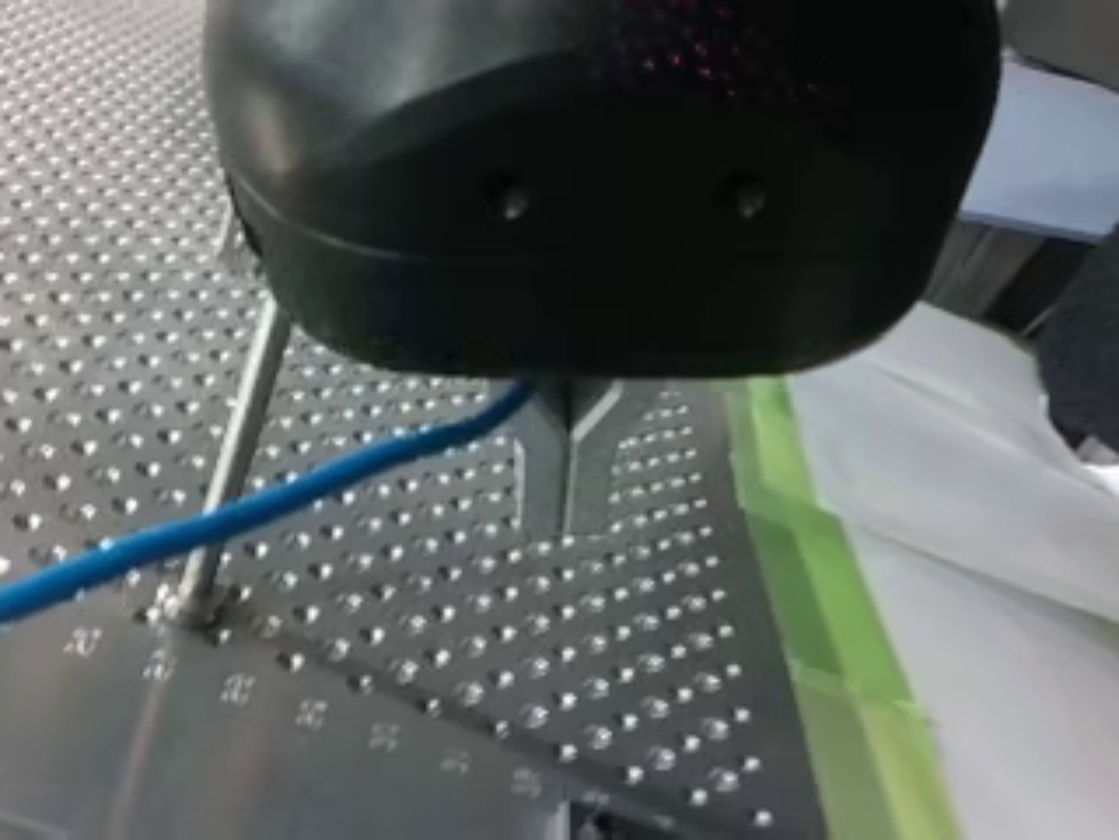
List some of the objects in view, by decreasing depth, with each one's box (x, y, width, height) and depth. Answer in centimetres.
- green tape: [720, 382, 242, 458]; 34.9 cm
- metal post: [168, 298, 122, 322]; 25.9 cm

